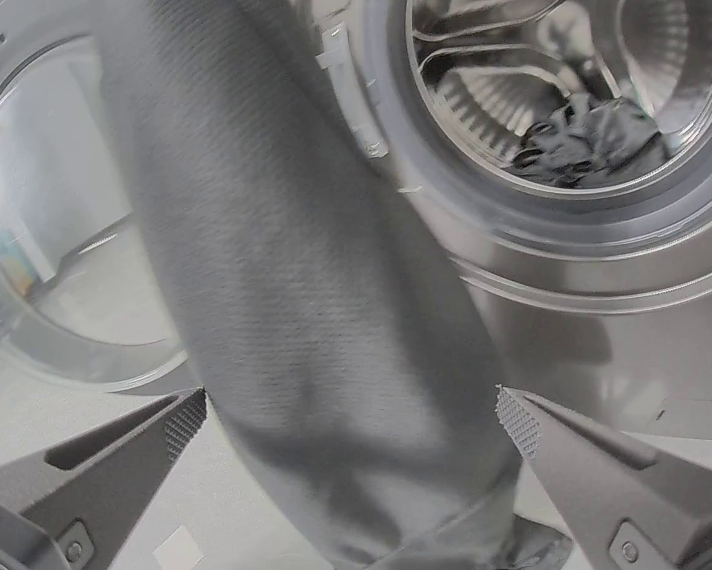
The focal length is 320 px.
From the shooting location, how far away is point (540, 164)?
0.313 m

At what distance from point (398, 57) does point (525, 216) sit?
185mm

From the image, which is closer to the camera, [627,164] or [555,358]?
[627,164]

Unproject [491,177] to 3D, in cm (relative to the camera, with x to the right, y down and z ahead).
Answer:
(14.4, -11.0, 31.2)

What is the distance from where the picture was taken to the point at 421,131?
27.3cm

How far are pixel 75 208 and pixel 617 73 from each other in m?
0.659

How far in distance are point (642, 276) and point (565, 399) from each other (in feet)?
0.728

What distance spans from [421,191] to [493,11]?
0.340 m

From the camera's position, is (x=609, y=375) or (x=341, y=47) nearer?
(x=341, y=47)

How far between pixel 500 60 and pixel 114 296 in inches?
23.83

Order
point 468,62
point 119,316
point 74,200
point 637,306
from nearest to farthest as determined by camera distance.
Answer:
1. point 74,200
2. point 637,306
3. point 119,316
4. point 468,62

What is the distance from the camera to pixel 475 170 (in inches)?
12.21

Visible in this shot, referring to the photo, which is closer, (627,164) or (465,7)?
(627,164)

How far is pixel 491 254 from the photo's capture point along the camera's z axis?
310mm

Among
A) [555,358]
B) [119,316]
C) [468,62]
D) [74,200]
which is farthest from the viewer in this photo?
[468,62]

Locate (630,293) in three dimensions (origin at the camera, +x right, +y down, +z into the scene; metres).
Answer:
(0.251, 0.017, 0.244)

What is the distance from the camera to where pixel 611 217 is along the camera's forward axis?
9.32 inches

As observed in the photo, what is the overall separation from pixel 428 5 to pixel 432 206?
1.268ft

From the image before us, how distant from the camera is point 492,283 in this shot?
327mm

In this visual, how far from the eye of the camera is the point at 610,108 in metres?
0.255

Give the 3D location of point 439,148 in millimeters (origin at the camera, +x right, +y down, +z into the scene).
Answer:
(83, -131, 288)

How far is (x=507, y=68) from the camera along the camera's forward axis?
398 mm

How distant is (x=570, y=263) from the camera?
0.263 metres
